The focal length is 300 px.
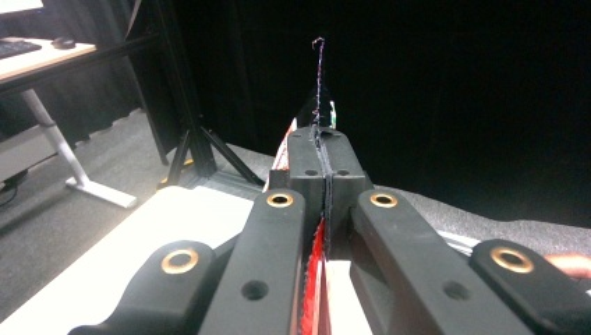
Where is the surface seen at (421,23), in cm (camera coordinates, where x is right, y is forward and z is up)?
(28.2, 67.4, 32.4)

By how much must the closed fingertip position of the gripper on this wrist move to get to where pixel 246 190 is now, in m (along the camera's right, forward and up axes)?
(-0.267, 1.491, -0.125)

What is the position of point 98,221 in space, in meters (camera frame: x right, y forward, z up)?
(-0.972, 1.480, -0.263)

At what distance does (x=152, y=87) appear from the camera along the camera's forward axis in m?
1.266

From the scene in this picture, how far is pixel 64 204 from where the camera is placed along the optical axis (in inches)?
63.15

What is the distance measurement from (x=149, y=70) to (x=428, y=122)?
1076mm

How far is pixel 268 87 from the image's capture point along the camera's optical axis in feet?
3.336

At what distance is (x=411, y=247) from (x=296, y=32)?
35.20 inches

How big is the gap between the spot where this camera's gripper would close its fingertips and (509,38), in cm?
71.1

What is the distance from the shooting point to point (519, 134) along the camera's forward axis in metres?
0.683

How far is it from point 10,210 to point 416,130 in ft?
6.627

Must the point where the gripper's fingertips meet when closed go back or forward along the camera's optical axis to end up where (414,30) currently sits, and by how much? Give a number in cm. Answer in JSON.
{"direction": "forward", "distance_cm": 58.1}

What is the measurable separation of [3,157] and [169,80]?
0.831 meters

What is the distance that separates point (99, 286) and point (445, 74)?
0.774 m

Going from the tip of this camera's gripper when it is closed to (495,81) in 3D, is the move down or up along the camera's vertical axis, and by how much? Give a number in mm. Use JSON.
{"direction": "up", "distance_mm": 184}

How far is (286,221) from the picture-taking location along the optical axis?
6.9cm

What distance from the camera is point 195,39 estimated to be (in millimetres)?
1123

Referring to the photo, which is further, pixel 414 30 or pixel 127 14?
pixel 127 14

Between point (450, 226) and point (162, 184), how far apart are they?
1439 millimetres

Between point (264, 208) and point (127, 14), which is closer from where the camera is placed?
point (264, 208)

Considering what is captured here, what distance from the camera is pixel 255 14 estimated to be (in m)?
0.907

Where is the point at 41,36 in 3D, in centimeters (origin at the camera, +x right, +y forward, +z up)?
(-147.0, 173.5, 75.4)

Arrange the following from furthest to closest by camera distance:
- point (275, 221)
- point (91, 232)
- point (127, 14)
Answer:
point (127, 14) > point (91, 232) > point (275, 221)

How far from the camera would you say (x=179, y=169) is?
1482 millimetres

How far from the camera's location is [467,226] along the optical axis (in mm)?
1264

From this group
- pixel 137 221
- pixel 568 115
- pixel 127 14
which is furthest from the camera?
pixel 127 14

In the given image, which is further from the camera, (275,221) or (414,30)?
(414,30)
